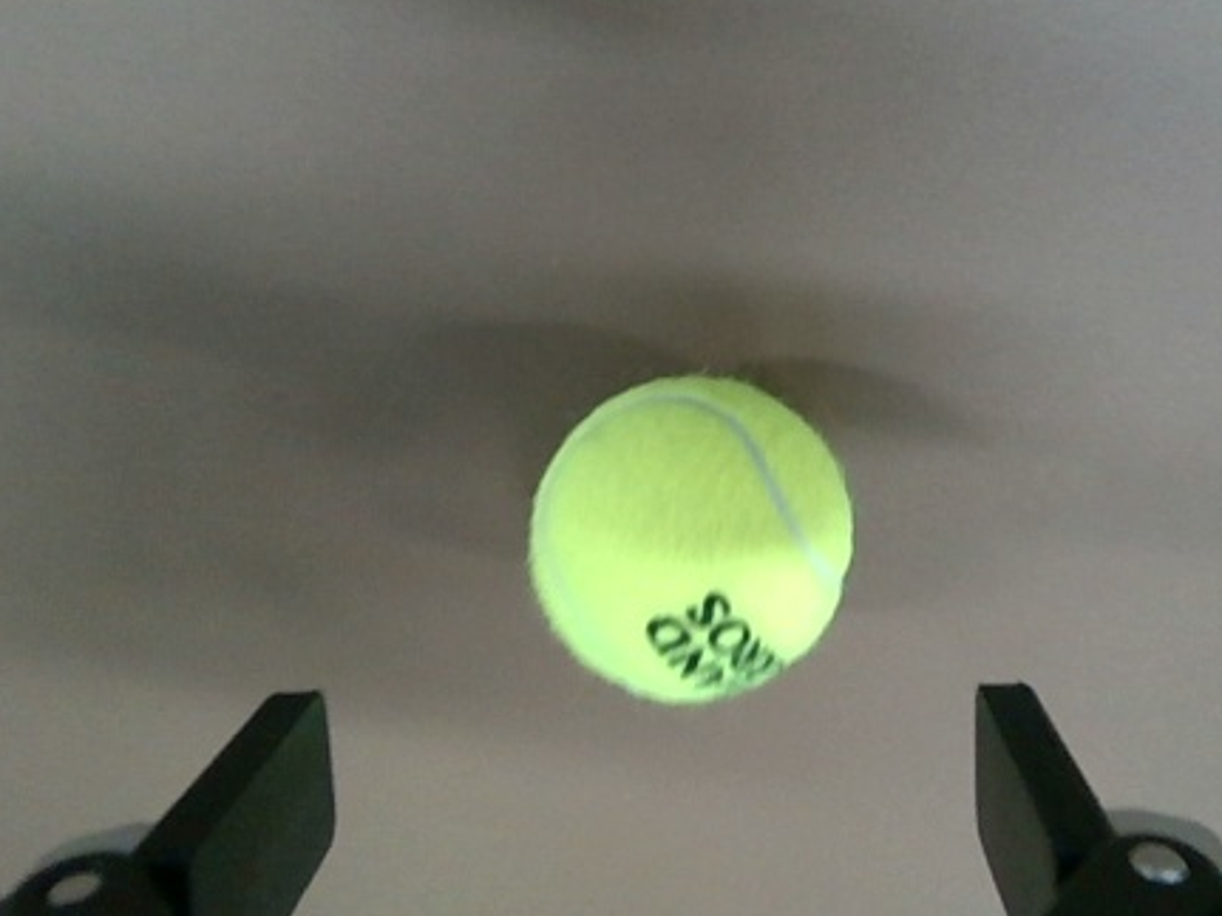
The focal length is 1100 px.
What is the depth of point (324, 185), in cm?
24.4
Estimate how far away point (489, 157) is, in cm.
23.9
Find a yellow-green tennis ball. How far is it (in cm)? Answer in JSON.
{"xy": [693, 517], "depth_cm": 20.6}
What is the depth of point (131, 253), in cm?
25.5
